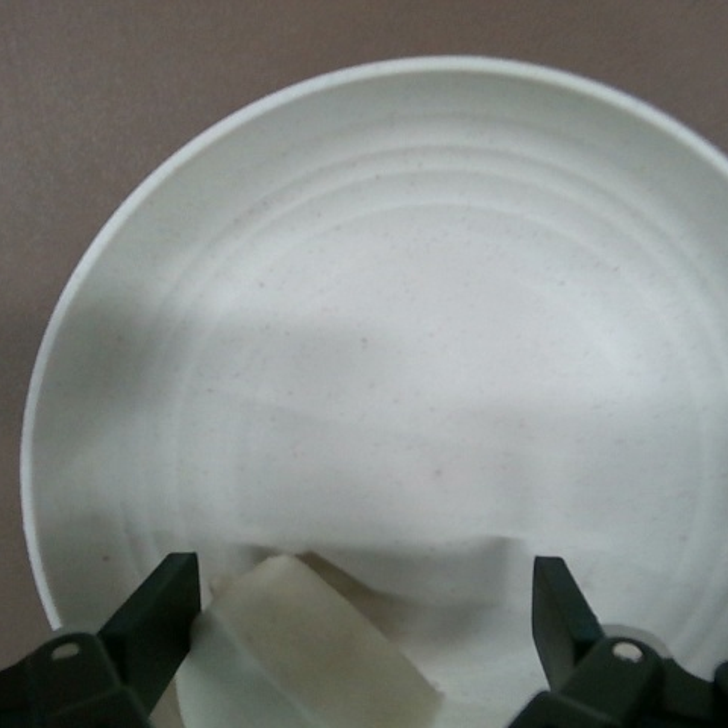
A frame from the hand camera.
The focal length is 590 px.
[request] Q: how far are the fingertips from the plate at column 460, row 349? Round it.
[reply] 3 in
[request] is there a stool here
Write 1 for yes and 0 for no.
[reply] 0
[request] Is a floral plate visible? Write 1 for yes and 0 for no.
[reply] 0
